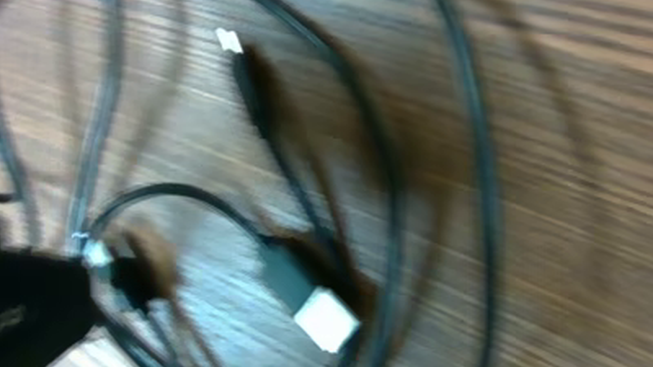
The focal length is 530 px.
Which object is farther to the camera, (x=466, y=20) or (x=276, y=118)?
(x=276, y=118)

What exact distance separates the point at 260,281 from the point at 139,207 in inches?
1.99

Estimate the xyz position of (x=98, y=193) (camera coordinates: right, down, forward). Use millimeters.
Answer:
(-76, 4, 181)

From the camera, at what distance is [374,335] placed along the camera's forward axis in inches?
5.19

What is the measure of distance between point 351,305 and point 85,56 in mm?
117

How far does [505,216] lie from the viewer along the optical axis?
0.11 m

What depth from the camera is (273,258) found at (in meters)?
0.14

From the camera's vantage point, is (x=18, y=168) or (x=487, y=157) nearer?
(x=487, y=157)

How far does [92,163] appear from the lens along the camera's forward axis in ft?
0.59

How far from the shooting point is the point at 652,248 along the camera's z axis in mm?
98

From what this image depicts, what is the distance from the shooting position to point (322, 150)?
0.13m

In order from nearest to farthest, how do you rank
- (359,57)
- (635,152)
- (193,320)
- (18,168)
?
(635,152) < (359,57) < (193,320) < (18,168)

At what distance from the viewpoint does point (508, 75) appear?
108 mm

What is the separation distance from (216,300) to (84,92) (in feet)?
0.27

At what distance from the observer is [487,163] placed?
0.369 ft

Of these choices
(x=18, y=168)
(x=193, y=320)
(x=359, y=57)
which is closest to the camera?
(x=359, y=57)

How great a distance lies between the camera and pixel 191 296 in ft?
0.54

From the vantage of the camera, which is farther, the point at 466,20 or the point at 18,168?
the point at 18,168

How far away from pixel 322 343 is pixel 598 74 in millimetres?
89

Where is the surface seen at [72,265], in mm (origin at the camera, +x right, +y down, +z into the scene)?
(-50, 16, 106)

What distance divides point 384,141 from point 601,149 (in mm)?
47

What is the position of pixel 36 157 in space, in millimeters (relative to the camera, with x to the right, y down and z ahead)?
(-104, -9, 197)

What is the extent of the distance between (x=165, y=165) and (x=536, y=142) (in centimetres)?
10.7
